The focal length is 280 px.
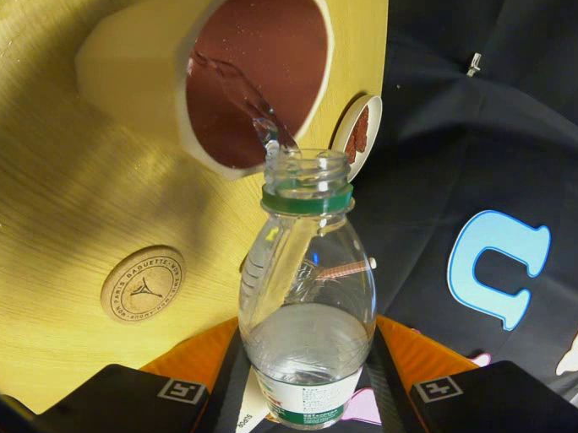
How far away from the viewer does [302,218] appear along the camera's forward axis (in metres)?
0.097

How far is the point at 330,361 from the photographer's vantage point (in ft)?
0.328

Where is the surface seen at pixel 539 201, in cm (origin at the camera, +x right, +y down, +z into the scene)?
(72.1, -3.9, 55.5)

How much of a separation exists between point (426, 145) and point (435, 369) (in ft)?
2.558

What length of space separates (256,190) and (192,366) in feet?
1.003

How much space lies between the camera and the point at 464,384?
0.202 ft

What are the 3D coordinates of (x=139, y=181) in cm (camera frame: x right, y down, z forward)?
(-11.8, -3.0, 19.3)

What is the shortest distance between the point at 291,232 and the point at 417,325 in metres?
0.595

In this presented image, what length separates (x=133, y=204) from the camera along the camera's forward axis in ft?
0.652

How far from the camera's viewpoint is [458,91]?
2.346 ft

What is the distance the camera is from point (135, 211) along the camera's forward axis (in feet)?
0.667

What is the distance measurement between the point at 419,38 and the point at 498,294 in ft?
3.063

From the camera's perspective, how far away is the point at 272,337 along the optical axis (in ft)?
0.335

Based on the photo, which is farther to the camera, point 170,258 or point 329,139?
point 329,139

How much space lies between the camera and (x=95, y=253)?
17.8cm

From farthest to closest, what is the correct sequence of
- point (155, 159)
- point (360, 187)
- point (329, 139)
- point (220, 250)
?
1. point (360, 187)
2. point (329, 139)
3. point (220, 250)
4. point (155, 159)

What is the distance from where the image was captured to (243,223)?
0.392 meters

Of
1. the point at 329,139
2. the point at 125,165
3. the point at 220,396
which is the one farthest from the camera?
the point at 329,139

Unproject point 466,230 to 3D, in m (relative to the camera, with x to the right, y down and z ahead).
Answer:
(0.440, 0.047, 0.587)

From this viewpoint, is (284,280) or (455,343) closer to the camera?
(284,280)

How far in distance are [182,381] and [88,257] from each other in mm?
154

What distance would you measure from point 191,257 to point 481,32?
3.322 ft

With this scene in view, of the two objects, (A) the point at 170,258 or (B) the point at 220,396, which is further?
(A) the point at 170,258
